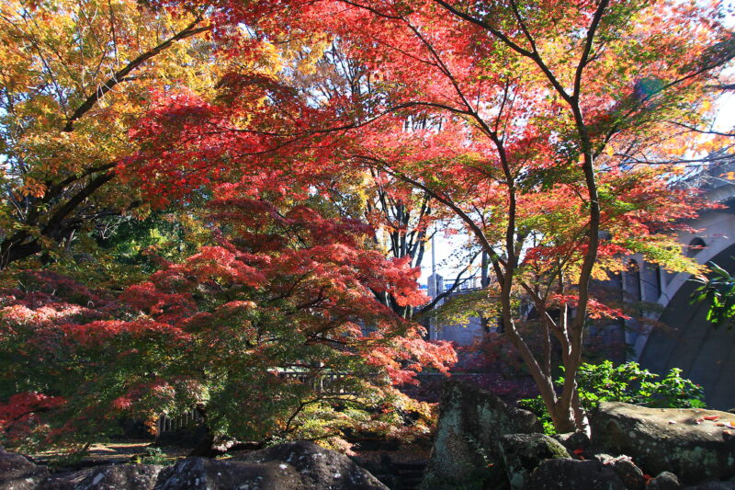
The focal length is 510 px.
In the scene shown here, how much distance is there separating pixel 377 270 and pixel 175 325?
9.11 feet

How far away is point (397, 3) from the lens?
4.84 meters

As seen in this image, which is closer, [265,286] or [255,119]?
[255,119]

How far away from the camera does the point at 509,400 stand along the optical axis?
10875 mm

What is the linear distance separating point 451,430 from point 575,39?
14.6 ft

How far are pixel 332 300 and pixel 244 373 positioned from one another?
179 cm

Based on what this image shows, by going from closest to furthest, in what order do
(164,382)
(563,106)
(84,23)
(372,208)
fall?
(164,382)
(563,106)
(84,23)
(372,208)

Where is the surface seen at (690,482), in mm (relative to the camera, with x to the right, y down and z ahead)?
(2783, 2043, 4363)

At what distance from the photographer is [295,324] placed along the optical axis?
19.8ft

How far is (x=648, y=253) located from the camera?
575cm

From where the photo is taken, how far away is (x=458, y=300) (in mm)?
10242

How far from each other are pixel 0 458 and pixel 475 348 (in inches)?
414

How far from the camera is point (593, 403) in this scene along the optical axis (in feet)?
23.6

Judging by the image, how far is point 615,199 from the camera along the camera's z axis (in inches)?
205

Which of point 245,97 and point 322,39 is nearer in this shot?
point 245,97

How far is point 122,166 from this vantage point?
622 centimetres

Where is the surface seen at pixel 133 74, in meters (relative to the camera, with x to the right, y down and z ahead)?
(-4.23, -3.08, 9.16)

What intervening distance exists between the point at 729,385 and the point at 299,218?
40.1ft

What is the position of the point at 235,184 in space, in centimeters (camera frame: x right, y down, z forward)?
(-223, -103, 856)

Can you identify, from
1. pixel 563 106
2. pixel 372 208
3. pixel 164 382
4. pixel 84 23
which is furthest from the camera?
pixel 372 208

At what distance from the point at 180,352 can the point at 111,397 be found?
918mm

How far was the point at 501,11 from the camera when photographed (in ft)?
15.0

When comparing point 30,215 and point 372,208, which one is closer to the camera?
point 30,215
